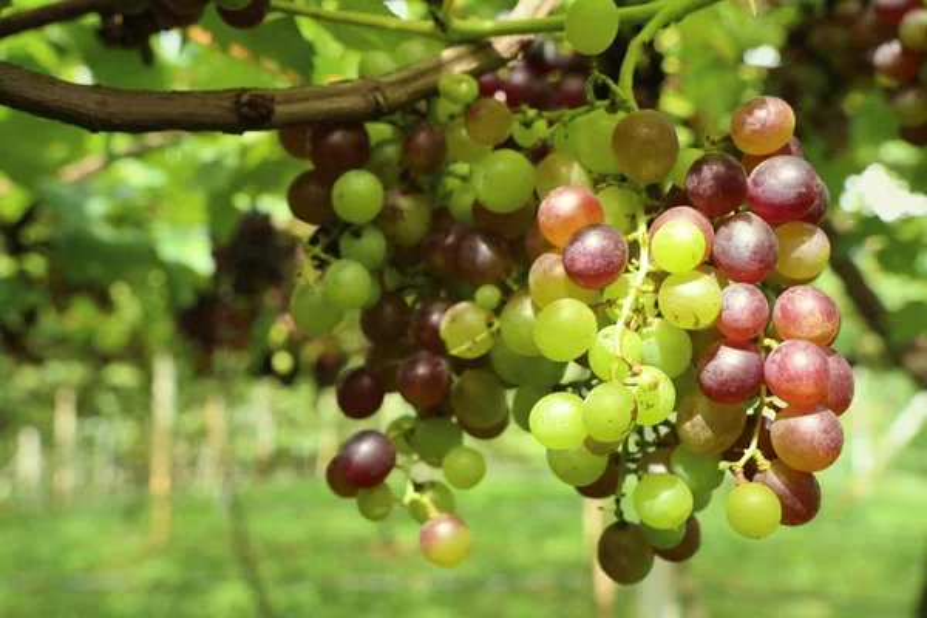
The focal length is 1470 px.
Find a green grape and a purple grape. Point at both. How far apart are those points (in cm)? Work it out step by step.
Green grape: pixel (645, 146), depth ≈ 43.2 cm
Purple grape: pixel (745, 247), depth ≈ 41.6 cm
Gap in the image plane ≈ 4.0 cm
Depth gap = 43.2 - 41.6 = 1.6 cm
Straight-line distance = √(gap in the image plane² + depth gap²) = √(4.0² + 1.6²) = 4.3 cm
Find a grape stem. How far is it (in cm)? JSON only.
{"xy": [634, 285], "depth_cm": 41.6}
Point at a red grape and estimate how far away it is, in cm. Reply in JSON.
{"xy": [807, 438], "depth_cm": 40.6}
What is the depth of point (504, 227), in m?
0.486
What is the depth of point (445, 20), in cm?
49.8
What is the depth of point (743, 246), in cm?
41.6
